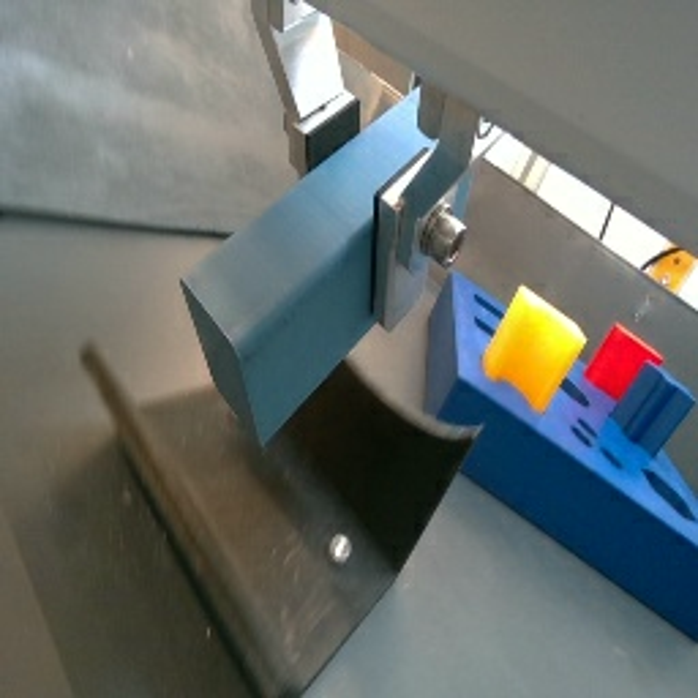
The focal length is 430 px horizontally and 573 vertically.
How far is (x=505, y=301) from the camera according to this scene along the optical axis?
0.575 m

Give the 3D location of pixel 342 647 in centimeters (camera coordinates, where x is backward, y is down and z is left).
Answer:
(-17.3, 9.2, 0.0)

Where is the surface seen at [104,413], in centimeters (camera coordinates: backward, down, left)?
(-19.6, 2.2, 10.9)

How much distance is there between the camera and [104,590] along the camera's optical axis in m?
0.146

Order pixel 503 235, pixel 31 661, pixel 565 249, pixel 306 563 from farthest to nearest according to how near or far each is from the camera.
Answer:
pixel 503 235, pixel 565 249, pixel 306 563, pixel 31 661

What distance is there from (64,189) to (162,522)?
0.659 ft

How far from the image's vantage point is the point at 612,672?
0.794ft

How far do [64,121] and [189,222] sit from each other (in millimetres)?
99

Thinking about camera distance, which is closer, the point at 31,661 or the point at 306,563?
the point at 31,661

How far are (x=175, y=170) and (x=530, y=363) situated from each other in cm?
30.2

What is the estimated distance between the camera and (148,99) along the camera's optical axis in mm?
334

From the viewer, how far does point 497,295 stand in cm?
58.0

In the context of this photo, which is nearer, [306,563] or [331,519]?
[306,563]

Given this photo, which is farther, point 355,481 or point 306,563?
point 355,481

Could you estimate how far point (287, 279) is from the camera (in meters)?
0.111

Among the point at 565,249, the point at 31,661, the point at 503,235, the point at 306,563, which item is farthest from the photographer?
the point at 503,235

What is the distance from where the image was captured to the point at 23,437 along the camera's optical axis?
16.9cm

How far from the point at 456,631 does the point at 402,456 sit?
0.073 m

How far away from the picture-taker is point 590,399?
40.2 cm

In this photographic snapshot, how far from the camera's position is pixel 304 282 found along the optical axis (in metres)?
0.111

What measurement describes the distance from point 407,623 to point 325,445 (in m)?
0.074

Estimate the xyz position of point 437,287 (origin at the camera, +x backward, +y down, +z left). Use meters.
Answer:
(-0.610, -0.066, -0.138)

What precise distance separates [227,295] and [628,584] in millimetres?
337
